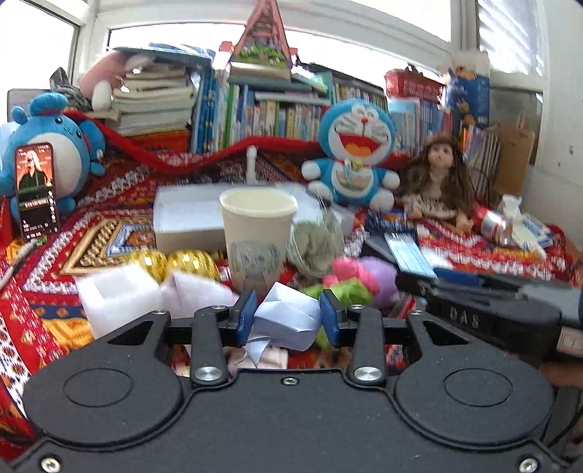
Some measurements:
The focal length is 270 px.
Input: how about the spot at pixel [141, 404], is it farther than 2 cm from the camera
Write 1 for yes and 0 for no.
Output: 1
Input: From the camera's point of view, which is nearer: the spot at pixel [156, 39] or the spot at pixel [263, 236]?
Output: The spot at pixel [263, 236]
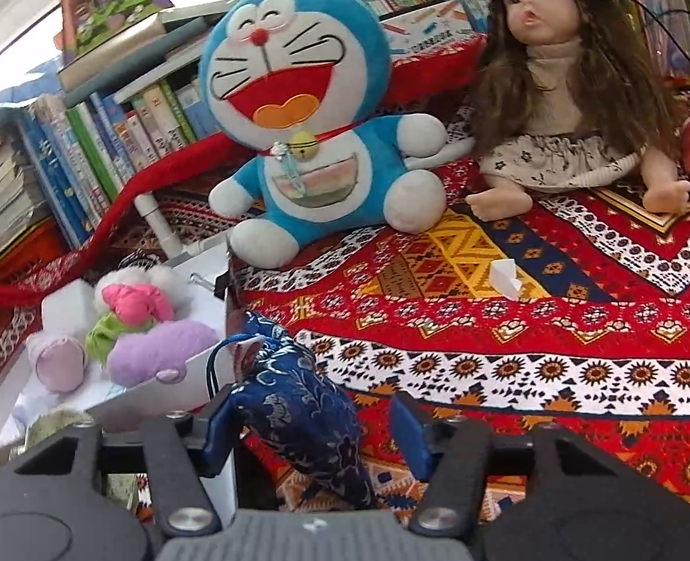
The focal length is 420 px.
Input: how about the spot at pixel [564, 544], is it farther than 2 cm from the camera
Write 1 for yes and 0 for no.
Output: 1
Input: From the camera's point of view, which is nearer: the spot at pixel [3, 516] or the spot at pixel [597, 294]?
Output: The spot at pixel [3, 516]
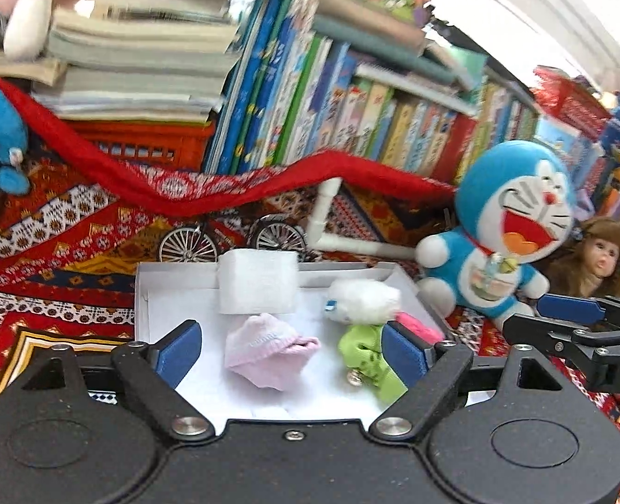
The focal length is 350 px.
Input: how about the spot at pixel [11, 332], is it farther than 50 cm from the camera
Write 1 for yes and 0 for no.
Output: 0
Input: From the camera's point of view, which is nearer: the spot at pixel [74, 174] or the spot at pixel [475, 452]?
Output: The spot at pixel [475, 452]
